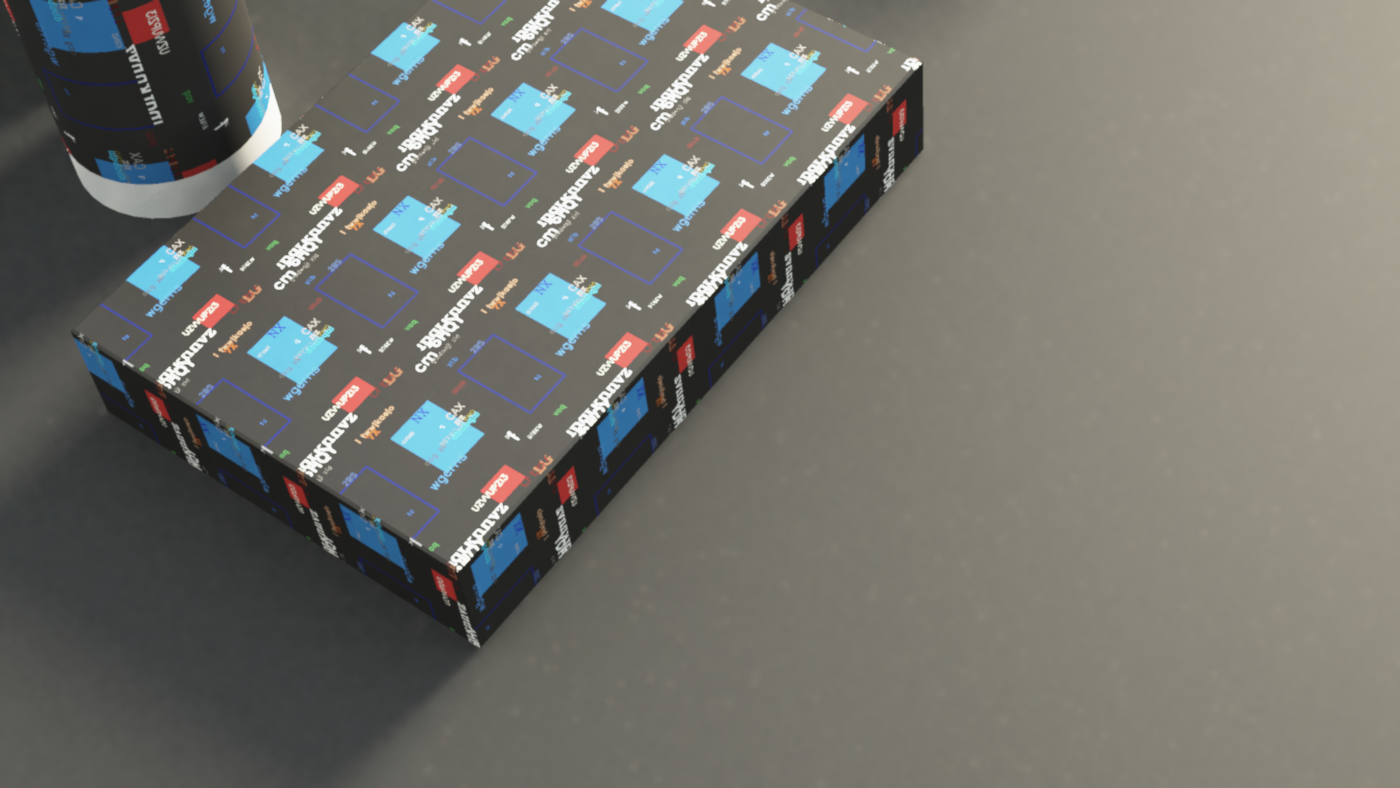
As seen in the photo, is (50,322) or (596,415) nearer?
(596,415)

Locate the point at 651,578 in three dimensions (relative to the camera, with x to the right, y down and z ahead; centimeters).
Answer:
(-1.3, 4.8, 62.5)

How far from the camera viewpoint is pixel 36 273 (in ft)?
2.313

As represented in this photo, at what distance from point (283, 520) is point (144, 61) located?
133 millimetres

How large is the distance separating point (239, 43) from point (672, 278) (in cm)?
15.1

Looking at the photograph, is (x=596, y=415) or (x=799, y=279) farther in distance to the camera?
(x=799, y=279)

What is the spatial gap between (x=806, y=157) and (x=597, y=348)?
83 millimetres

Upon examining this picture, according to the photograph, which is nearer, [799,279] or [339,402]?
[339,402]

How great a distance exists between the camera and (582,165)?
26.08 inches

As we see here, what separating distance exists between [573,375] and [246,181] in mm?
118

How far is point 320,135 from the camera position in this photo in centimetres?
67.7

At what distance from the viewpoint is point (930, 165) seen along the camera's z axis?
0.702 metres

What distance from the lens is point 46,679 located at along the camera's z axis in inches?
24.48

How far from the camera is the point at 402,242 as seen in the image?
0.651m

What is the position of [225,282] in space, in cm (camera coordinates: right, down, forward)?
(-12.7, -3.0, 64.7)

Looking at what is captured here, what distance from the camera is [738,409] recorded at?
0.655 metres

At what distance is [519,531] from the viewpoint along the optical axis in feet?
1.983

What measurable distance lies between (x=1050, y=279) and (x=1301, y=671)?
137mm

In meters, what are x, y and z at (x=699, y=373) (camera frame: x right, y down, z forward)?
(0.000, -0.005, 0.649)

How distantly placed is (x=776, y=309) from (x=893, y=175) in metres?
0.058

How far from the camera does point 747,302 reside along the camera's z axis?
0.654m
